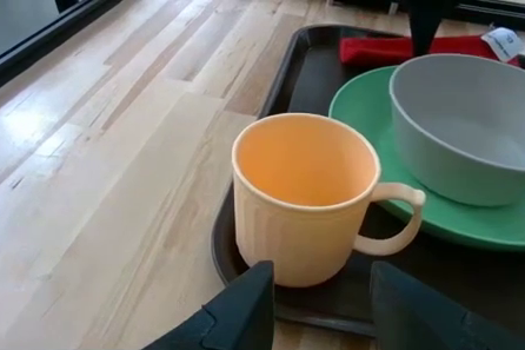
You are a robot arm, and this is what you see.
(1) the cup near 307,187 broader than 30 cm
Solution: no
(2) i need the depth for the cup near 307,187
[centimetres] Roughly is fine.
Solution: 28
